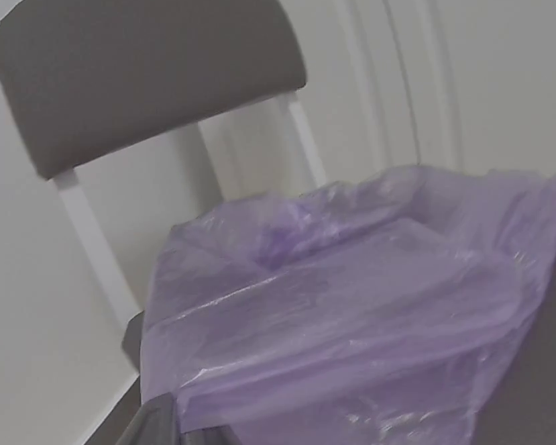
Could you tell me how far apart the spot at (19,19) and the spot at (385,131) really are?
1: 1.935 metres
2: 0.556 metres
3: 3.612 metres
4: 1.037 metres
2
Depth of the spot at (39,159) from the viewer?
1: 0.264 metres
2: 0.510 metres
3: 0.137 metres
1
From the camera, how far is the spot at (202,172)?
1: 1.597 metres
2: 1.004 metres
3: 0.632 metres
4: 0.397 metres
2
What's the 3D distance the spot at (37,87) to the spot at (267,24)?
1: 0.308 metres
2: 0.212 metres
1
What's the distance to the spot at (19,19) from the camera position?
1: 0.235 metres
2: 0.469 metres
1
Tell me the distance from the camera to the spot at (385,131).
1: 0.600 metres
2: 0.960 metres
1
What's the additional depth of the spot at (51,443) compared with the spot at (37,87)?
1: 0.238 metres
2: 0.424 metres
1
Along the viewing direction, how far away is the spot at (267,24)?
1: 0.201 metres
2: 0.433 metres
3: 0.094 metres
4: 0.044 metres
2
